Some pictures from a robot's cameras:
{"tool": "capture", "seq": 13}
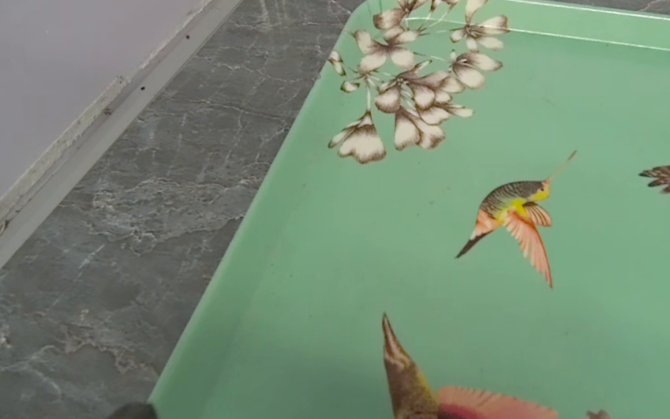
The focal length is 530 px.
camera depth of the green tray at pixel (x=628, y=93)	27 cm.
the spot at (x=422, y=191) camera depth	24 cm.
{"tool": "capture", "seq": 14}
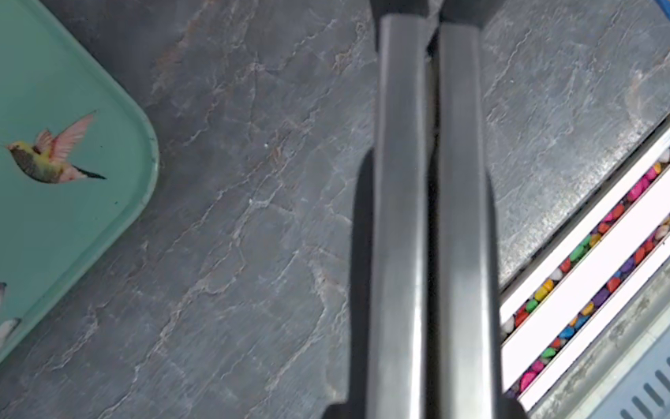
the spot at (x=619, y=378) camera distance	34 cm.
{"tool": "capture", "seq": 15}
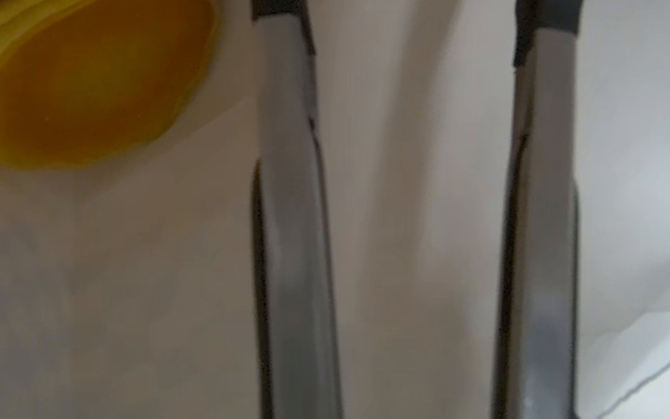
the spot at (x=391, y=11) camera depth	19 cm.
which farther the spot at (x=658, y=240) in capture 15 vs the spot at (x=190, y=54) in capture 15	The spot at (x=190, y=54) in capture 15.
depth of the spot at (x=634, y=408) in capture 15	19 cm.
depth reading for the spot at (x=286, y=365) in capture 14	35 cm.
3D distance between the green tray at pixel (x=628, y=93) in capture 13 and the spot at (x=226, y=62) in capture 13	23 cm.
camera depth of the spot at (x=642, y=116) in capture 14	33 cm.
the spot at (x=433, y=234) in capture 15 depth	21 cm.
